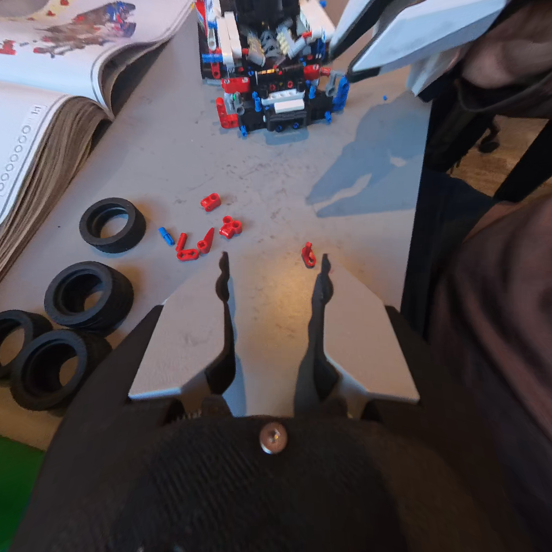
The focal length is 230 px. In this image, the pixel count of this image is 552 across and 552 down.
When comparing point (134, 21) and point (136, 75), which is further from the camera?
point (134, 21)

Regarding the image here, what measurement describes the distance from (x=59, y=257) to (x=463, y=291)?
0.331 metres

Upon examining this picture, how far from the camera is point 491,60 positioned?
0.522 ft

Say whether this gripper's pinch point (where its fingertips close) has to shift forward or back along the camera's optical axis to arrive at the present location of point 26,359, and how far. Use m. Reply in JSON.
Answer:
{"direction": "back", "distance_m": 0.021}

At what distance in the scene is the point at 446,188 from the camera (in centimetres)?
29.0

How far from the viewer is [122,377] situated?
65 mm

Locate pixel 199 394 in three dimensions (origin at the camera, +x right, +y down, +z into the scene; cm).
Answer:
(-2.2, 3.4, 6.6)

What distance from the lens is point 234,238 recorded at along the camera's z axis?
18.1 centimetres

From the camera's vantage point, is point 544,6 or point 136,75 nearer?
point 544,6

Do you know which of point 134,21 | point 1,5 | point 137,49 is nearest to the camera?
point 137,49

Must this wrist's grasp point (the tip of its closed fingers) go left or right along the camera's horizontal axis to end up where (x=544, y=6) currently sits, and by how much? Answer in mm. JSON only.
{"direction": "right", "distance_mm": 144}

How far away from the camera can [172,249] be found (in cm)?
17.8

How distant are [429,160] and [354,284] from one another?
0.900 metres

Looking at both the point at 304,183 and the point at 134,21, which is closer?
the point at 304,183

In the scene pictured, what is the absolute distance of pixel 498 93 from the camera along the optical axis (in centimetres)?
18.4

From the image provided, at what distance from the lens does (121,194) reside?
7.78 inches

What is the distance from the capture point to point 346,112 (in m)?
0.225

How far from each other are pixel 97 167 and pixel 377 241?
0.821 ft

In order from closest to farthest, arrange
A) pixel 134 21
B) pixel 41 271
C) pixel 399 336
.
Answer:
pixel 399 336, pixel 41 271, pixel 134 21

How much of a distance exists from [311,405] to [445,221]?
0.859ft

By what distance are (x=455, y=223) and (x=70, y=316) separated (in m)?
0.367

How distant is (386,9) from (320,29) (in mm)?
91

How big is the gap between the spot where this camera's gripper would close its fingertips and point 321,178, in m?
0.091

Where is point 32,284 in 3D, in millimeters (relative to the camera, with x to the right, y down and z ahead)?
(-180, 6, 171)

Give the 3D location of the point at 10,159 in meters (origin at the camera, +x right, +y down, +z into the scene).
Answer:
(-0.202, -0.089, 0.176)

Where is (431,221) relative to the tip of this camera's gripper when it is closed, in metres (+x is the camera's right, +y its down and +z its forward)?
(0.184, -0.049, 0.121)

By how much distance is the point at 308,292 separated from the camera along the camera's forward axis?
0.537ft
